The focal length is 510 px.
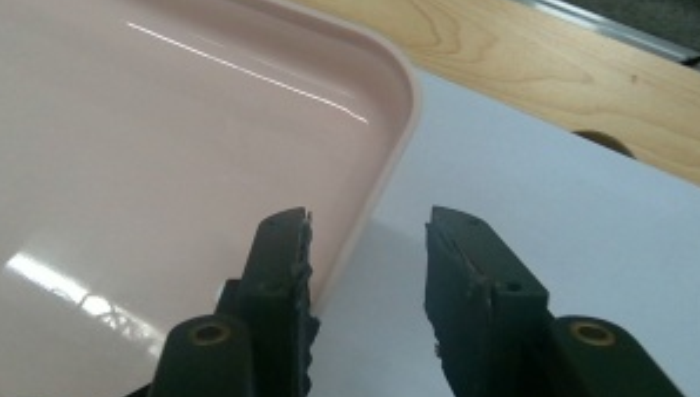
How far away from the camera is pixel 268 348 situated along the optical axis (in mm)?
74

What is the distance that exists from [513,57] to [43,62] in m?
0.23

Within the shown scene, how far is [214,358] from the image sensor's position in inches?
2.49

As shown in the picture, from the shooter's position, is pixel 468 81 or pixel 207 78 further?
pixel 468 81

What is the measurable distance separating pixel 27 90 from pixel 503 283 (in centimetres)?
16.1

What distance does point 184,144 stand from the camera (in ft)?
0.50

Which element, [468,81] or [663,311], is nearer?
[663,311]

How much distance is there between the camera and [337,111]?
15.2 cm

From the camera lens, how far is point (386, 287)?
221mm

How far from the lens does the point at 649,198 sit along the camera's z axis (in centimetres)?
23.9

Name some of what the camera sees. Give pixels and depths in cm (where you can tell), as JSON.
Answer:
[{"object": "white sheet", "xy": [651, 257], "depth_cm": 22.8}, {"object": "pink lid", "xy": [64, 175]}]

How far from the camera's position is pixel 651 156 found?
0.27 m

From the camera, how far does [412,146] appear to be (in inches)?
9.69

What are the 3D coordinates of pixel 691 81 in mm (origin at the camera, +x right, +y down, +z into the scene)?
(184, -63, 287)

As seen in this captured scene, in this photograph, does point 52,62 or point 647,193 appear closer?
point 52,62

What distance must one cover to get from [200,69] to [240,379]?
12.3 cm

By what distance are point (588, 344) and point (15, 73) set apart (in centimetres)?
18.2

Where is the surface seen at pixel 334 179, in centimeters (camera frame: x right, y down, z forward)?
(-0.5, -0.5, 14.5)
